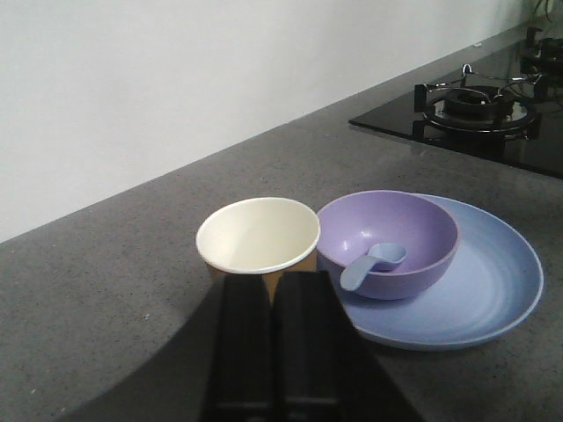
Depth comparison between the spot at (257,331) and the spot at (472,207): which is farther?
the spot at (472,207)

Who's farther from the camera here, the spot at (170,105) or the bench at (115,291)?
the spot at (170,105)

Tell me if the round lavender-purple bowl at (413,232) is nearer to the camera than 110 cm.
yes

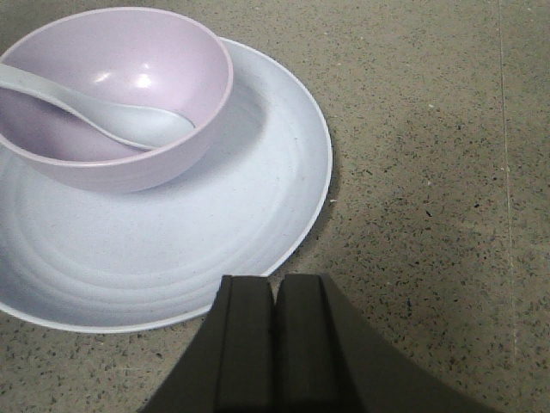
Depth comparison between the spot at (339,297) and the spot at (420,264): which is farther?
the spot at (420,264)

Who's farther from the camera here, the spot at (124,55) or the spot at (181,138)?
the spot at (124,55)

Tell me if the bowl at (162,68) is nearer to the camera than 19 cm.
no

